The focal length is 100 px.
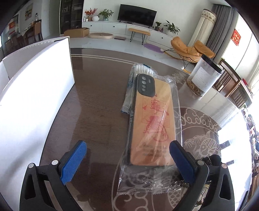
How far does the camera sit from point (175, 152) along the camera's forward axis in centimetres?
9.0

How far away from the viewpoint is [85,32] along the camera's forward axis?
1.656 m

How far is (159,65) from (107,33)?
8.151ft

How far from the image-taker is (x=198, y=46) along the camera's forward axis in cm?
135.0

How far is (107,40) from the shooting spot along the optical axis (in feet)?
5.675

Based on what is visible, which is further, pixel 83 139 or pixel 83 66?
pixel 83 66

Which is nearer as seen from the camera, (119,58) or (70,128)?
(70,128)

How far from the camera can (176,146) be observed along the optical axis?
0.299ft

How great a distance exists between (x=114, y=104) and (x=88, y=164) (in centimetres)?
10.7

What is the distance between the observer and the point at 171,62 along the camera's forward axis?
1.592 meters

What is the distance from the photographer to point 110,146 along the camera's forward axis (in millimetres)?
133

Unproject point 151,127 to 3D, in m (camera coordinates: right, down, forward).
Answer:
(0.035, 0.021, 0.139)

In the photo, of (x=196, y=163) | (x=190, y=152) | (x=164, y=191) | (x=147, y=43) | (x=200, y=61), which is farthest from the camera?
(x=147, y=43)

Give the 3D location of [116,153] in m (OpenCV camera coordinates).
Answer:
(-0.015, 0.057, 0.129)

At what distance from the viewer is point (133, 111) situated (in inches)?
6.03

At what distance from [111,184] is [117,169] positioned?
0.074ft

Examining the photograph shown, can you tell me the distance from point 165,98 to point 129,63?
6.41 inches
